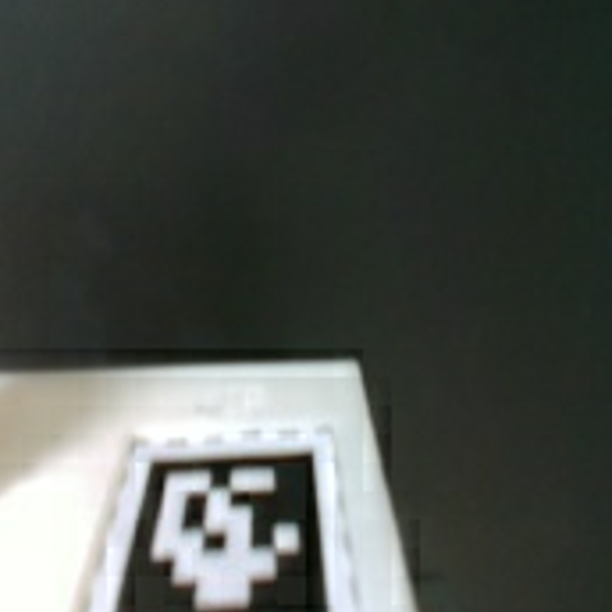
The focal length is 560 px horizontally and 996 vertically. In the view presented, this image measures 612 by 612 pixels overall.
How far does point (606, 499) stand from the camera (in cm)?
14.9

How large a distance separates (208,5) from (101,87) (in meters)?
0.03

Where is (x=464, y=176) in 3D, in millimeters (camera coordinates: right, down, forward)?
(37, -17, 133)

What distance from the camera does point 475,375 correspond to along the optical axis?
0.14 metres

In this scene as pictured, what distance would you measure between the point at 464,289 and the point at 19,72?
0.11 metres

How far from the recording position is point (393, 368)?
0.458 feet

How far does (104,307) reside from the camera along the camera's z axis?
132mm

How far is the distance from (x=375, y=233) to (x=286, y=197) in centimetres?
2.2

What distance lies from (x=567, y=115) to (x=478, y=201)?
2.2 cm

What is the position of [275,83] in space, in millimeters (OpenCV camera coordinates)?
(-7, -28, 126)

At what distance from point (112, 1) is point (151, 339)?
4.4 centimetres

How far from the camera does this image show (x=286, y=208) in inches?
5.16

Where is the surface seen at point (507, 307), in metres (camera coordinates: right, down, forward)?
(0.049, 0.000, 0.139)

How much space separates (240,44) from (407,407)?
64mm

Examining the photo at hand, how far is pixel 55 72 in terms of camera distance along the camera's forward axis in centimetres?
12.3

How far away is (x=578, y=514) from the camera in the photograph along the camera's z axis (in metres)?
0.15

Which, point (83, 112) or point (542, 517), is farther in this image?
point (542, 517)

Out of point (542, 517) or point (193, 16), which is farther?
point (542, 517)

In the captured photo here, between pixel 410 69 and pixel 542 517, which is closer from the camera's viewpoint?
pixel 410 69

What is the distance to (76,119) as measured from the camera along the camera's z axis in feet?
0.41

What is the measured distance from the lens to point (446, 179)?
5.22 inches
